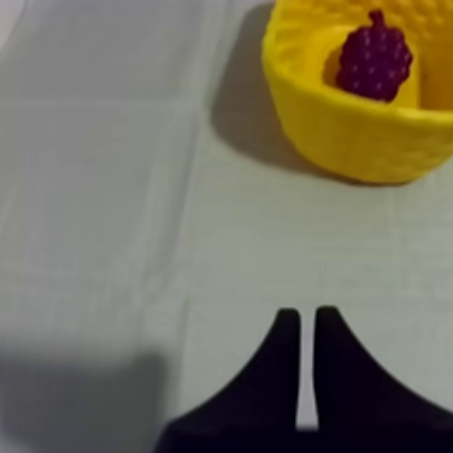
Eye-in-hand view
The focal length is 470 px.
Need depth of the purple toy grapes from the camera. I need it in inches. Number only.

16

